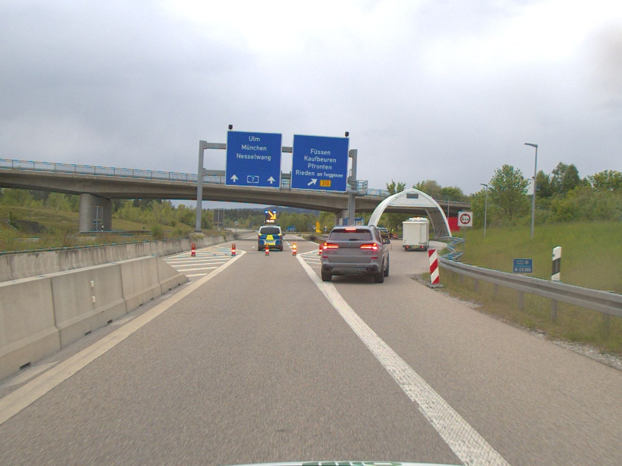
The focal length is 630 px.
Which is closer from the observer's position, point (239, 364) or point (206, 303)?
point (239, 364)

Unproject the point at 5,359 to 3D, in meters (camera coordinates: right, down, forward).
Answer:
(-3.05, 1.20, 6.31)

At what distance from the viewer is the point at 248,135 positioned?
59766mm

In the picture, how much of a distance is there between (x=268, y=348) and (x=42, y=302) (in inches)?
111

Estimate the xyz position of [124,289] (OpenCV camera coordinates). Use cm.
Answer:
(-342, 98, 1157)

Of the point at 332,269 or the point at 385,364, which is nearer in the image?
the point at 385,364

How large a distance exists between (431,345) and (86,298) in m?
5.03

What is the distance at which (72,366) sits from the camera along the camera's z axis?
7150mm

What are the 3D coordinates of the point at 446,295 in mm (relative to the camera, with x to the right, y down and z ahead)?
(3511, 1534, 16179)

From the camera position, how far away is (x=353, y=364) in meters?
7.31

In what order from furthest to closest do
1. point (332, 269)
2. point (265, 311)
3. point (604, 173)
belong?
point (604, 173)
point (332, 269)
point (265, 311)

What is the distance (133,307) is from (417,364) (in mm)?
6520

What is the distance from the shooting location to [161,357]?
759 cm

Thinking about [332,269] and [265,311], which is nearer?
[265,311]

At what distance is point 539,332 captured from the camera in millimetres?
10350

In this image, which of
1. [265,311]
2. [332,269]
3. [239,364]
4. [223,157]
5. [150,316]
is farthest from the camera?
[223,157]

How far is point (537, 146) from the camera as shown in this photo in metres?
38.9

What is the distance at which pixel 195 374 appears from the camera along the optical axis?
6809 mm

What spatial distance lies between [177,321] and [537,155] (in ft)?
109

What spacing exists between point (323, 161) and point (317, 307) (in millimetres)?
47870

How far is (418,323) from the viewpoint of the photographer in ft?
35.8

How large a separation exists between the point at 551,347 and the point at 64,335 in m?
6.52

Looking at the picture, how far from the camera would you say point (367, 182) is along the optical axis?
60.5m
